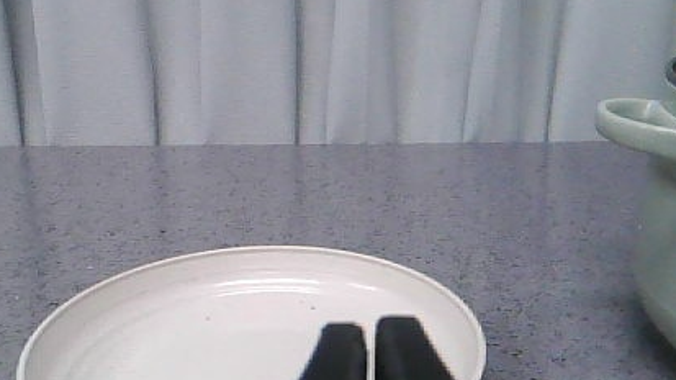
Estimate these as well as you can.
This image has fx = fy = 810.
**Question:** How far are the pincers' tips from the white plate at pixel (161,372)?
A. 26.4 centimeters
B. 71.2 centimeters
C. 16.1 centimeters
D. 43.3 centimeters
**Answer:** A

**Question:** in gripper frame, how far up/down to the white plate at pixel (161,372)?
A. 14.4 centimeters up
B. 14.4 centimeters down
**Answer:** B

